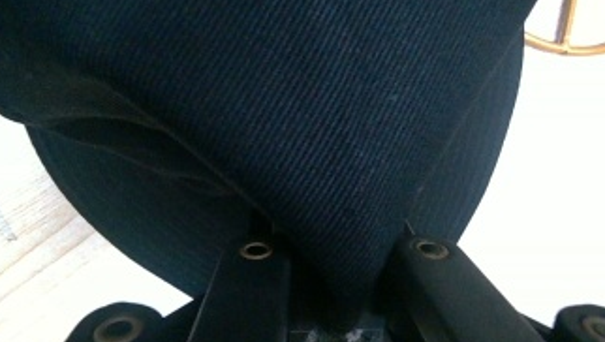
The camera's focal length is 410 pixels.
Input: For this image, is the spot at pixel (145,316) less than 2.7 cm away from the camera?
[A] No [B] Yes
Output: A
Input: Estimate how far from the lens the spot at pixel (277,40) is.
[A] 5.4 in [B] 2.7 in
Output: B
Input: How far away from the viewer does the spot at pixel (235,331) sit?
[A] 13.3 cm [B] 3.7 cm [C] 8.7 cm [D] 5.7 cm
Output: D
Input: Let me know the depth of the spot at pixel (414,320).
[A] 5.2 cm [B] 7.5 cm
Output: B
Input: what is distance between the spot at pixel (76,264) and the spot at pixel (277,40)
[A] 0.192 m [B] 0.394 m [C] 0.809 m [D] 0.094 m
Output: A
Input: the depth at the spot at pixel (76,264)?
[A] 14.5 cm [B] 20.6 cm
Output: B
